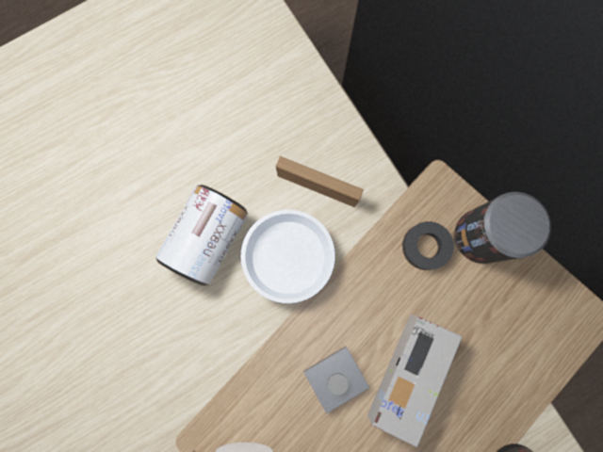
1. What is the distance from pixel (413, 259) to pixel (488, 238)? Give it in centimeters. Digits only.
11
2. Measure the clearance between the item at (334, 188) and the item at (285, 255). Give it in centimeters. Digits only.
4
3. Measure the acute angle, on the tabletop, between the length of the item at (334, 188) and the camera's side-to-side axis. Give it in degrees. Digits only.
22
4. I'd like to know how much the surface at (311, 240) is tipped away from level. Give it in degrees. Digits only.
0
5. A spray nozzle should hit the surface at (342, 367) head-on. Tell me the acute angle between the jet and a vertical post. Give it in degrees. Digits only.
1
